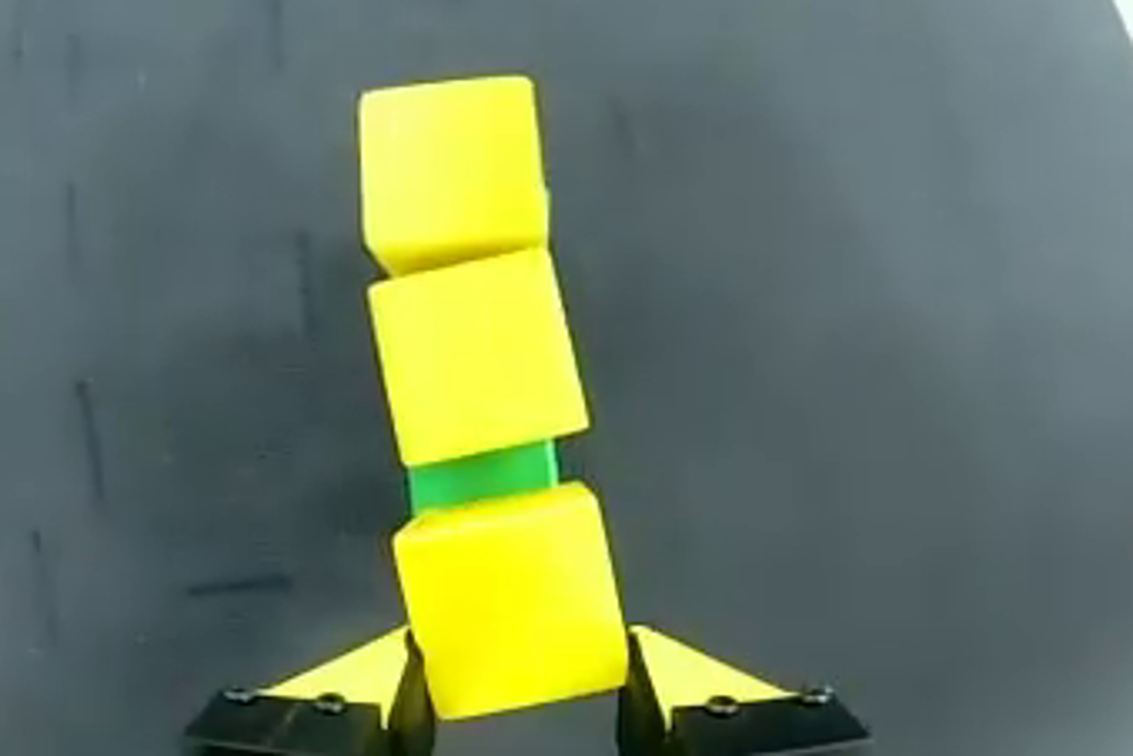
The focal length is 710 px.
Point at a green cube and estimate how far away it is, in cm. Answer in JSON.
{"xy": [482, 476], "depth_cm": 11.6}
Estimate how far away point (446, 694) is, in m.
0.096
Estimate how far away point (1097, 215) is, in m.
0.209
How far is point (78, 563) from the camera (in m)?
0.192
